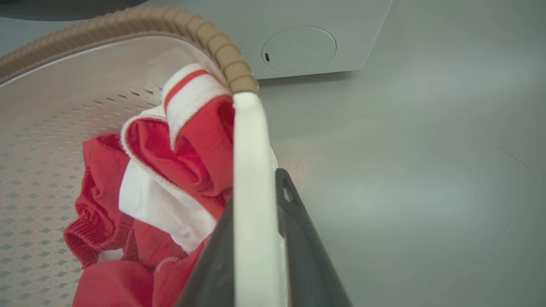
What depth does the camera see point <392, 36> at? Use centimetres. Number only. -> 25.9
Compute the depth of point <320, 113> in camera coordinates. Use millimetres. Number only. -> 264
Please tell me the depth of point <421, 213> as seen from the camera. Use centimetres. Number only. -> 21.4
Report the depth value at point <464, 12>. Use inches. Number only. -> 9.6
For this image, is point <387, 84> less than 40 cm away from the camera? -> Yes
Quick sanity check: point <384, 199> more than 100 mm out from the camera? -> Yes
